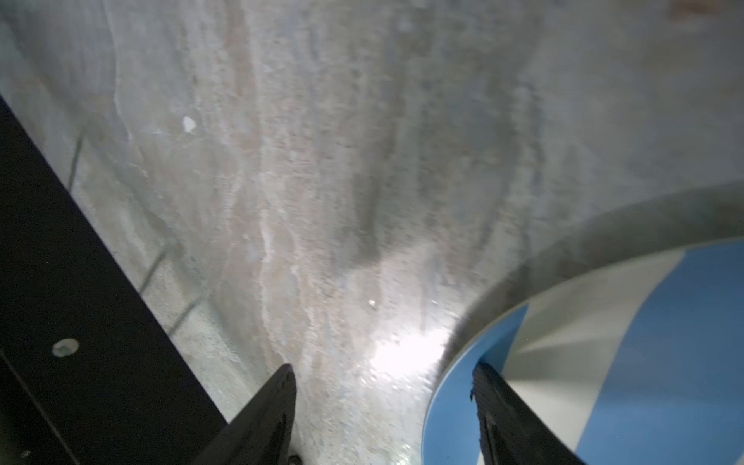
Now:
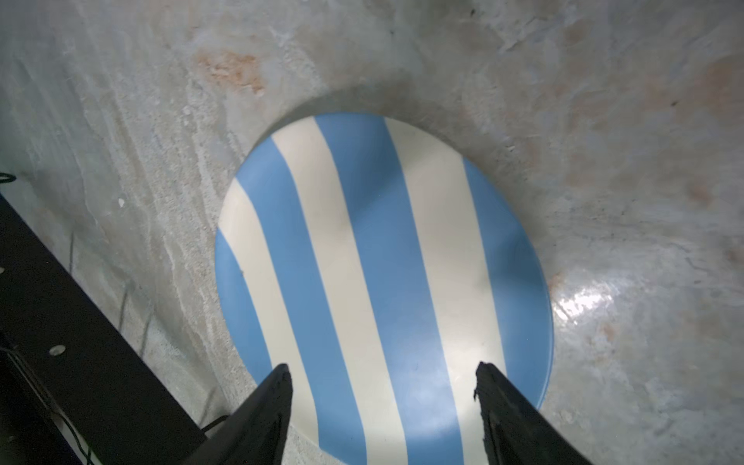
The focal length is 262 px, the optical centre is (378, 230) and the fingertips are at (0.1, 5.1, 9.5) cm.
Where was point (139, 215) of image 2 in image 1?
[221, 158]
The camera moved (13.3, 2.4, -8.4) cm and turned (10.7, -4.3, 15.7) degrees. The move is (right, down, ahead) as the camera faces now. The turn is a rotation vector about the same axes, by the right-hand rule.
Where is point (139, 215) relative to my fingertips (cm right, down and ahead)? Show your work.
Match in image 1: (221, 158)
Lens distortion: small
With the camera's turn undone = (221, 158) rotated by (-10.7, 4.3, -15.7) degrees = (243, 249)
Shift in x = 243 − 139 = 104 px
Pixels from centre = 243 − 378 = -135 px
Depth = (focal length × move right − pixels from centre × move ahead) ÷ shift = (262 × 13.3 − (-135) × (-8.4)) ÷ 104 = (3484.6 − 1134) ÷ 104 = 2350.6 ÷ 104 = 22.6 cm
Right of the camera ≈ -20.8 cm
Down from the camera ≈ -1.2 cm
From the fingertips = (right, down, depth) − fingertips = (-20.8, -1.2, 22.6) − (0.1, 5.1, 9.5) = (-20.9, -6.3, 13.1) cm
Would closing now pinch that exact spot? no
